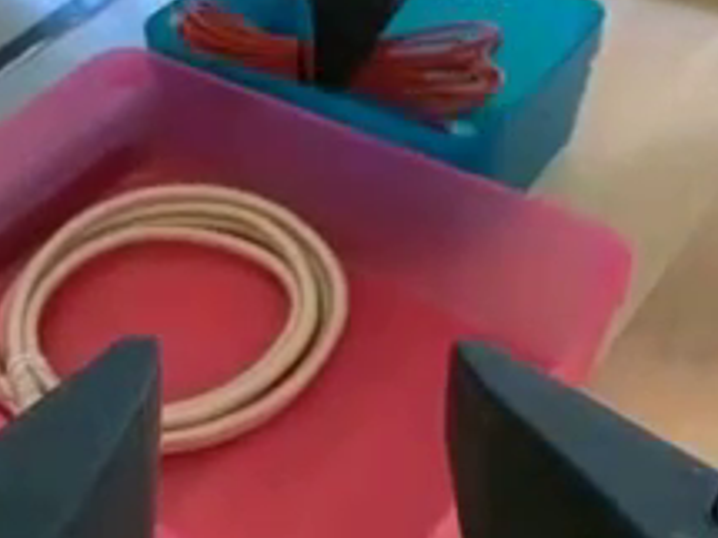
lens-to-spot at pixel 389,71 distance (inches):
18
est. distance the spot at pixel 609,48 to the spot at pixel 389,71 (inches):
7
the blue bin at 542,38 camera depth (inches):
20
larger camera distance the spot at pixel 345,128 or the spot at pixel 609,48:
spot at pixel 609,48
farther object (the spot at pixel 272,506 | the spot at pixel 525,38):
spot at pixel 525,38
